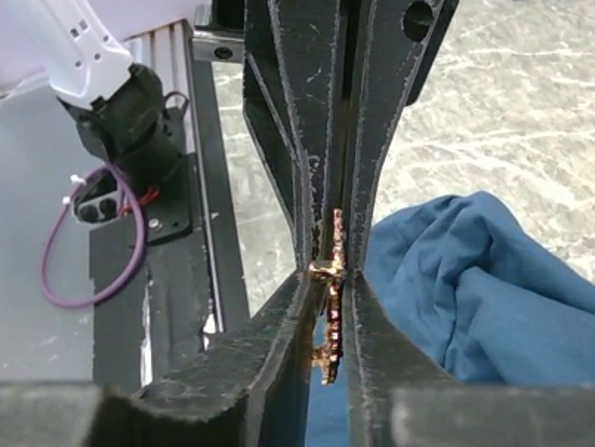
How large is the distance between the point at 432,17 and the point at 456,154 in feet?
1.50

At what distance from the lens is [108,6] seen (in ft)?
2.71

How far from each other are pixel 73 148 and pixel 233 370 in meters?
0.73

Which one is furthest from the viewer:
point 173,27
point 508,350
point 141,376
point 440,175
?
point 173,27

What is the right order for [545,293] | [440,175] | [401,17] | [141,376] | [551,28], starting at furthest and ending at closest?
[551,28] > [440,175] > [141,376] > [545,293] > [401,17]

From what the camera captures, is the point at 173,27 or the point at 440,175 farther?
the point at 173,27

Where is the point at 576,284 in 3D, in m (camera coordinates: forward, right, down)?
(0.384, 0.192, 0.042)

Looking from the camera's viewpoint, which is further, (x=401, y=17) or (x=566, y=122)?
(x=566, y=122)

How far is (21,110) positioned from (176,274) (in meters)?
0.42

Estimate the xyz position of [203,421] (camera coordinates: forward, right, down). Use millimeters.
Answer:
(59, -9, 20)

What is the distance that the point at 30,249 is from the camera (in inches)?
26.13

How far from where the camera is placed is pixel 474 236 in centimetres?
43.9

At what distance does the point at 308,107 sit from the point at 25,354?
0.53m

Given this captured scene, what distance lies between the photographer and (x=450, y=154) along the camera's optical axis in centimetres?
57.5

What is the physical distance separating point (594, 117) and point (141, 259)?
477 millimetres

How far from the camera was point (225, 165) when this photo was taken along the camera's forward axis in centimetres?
66.1

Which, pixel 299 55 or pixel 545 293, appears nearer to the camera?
pixel 299 55

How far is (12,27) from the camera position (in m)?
0.81

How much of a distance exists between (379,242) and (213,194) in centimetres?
20.8

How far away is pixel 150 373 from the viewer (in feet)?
1.73

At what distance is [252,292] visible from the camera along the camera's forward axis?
0.55 m

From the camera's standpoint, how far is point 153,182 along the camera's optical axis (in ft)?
2.12

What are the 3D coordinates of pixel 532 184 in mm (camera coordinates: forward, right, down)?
(527, 220, -37)
